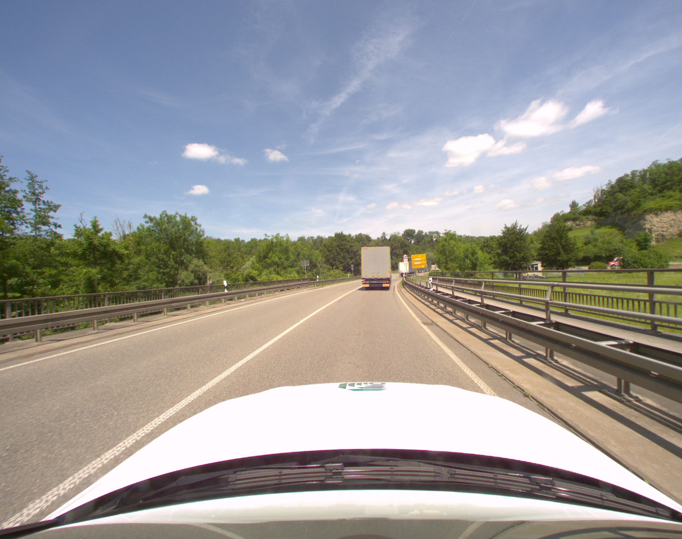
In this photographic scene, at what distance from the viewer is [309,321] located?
963 cm

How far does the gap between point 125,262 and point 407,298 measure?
54.8ft

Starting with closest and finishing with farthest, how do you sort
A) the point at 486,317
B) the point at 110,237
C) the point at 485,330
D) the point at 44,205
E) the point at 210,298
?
the point at 486,317
the point at 485,330
the point at 210,298
the point at 110,237
the point at 44,205

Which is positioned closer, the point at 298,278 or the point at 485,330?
the point at 485,330

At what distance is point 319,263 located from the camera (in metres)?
46.7

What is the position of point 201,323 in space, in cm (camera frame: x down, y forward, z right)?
(171, 967, -447)

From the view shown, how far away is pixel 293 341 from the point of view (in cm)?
676

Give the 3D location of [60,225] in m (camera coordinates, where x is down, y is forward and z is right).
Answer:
(-2.82, 20.26, -18.25)

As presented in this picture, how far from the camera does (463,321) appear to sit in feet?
26.6

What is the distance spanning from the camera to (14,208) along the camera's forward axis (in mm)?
18326

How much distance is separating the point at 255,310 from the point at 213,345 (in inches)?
239

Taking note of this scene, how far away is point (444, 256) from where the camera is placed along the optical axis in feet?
124

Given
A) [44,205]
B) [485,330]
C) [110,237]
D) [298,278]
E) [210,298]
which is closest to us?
[485,330]

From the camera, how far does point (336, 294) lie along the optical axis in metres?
20.9

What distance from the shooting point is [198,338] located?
7313 mm

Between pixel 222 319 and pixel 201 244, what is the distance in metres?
46.0

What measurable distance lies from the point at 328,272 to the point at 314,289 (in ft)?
68.2

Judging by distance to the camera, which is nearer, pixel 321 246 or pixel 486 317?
pixel 486 317

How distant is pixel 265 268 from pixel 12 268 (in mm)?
21692

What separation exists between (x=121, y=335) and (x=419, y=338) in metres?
7.68

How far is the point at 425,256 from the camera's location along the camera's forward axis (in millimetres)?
59474

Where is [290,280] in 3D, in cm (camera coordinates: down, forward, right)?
(109, 2798, -470)

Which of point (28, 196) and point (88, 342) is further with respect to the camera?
point (28, 196)
